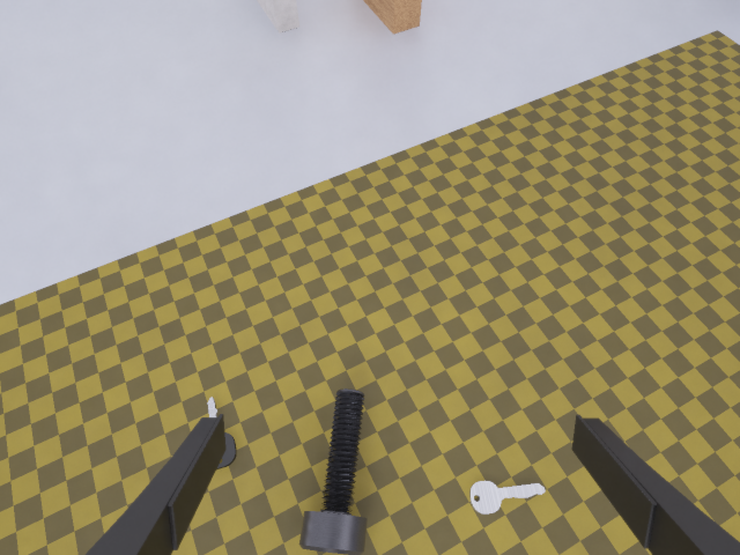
**Question:** How far is the bolt from the fingertips, broken down into sideways, up-down and forward-back?
**Answer:** 1.0 inches to the left / 4.9 inches down / 4.4 inches forward

**Question:** Looking at the gripper, is the spot at column 500, row 542 off to its left or its right?
**Answer:** right

**Question:** Compute the lateral displacement of the spot at column 334, row 505 from the center of the fingertips.
**Answer:** 1.1 inches to the left

**Question:** Which way, up or down in the wrist camera picture, should the jaws move so they point straight at the key at column 496, row 495?
**Answer:** down

**Question:** For alignment with the key at column 496, row 495, what lateral step should the arm take?
**Answer:** 2.9 inches to the right

